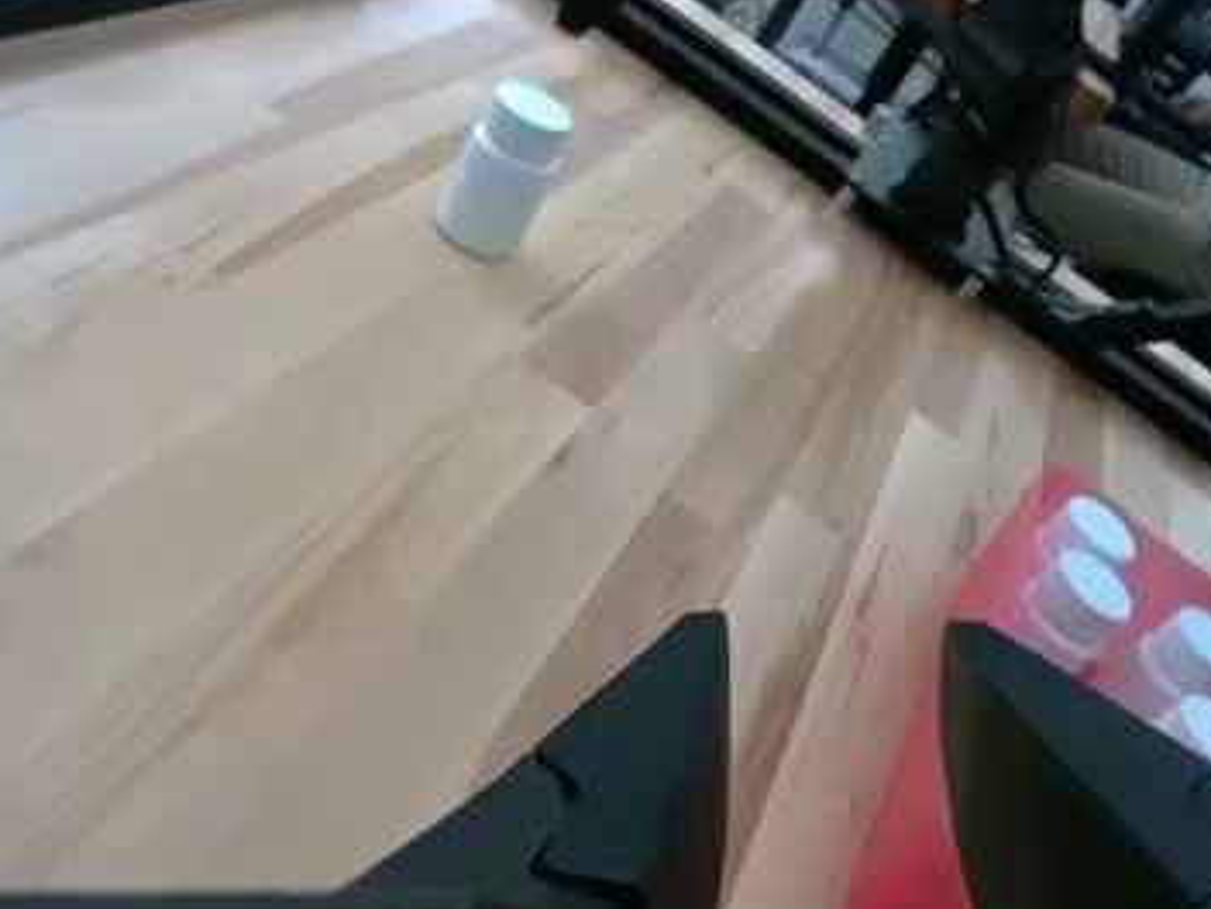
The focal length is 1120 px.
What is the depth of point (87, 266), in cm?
38.1
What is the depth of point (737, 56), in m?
0.829
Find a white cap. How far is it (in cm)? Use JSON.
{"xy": [1195, 652], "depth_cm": 45.0}
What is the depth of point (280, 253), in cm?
43.8
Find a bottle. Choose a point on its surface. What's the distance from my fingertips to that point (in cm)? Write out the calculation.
Where the fingertips would meet: at (850, 678), depth ≈ 11.0 cm
Bottle: at (514, 146), depth ≈ 47.3 cm
Forward = object depth - fingertip depth = 47.3 - 11.0 = 36.3 cm
Right of the fingertips ≈ -10.9 cm
Down from the fingertips ≈ -16.2 cm
Total distance = √(forward² + right² + down²) = √(36.3² + (-10.9)² + (-16.2)²) = 41.2 cm
